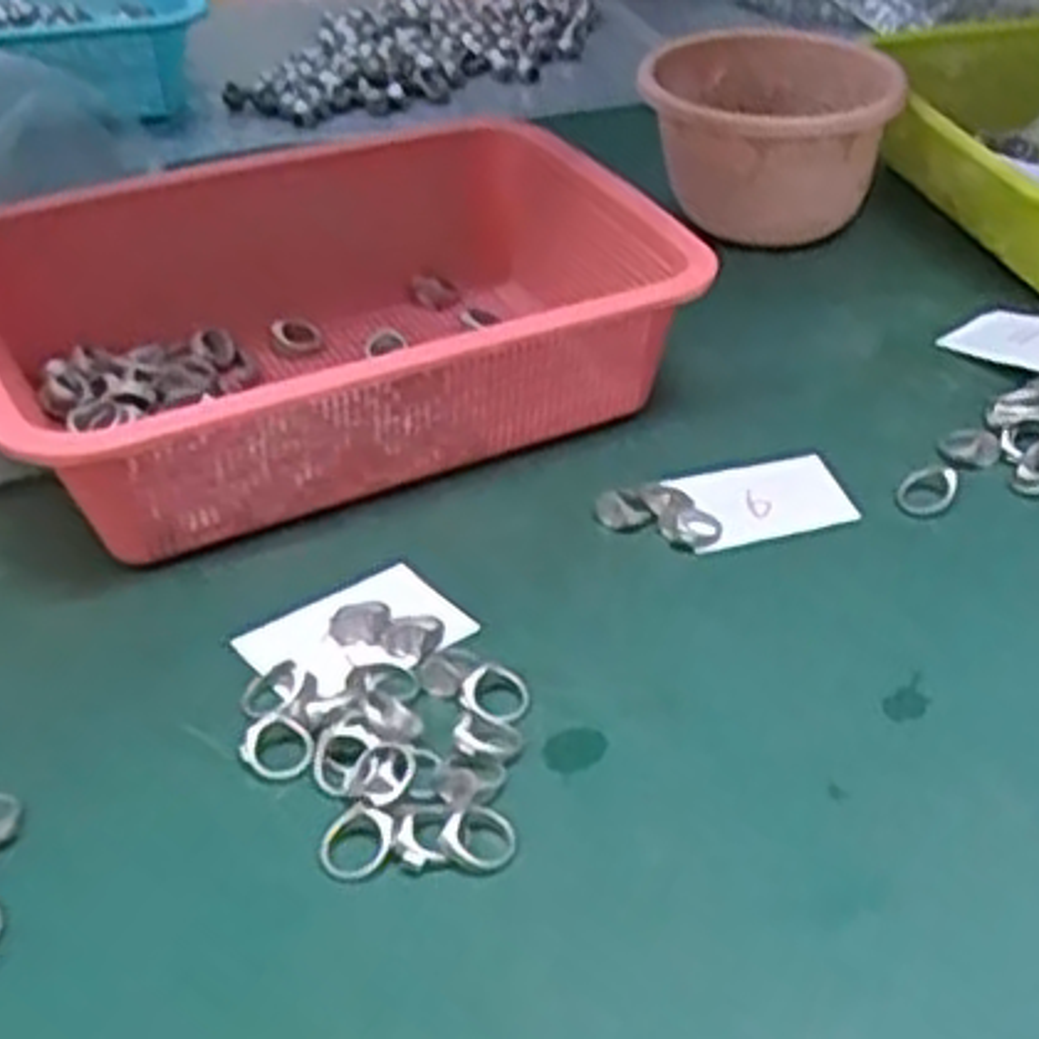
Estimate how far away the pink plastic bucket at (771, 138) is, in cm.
84.2
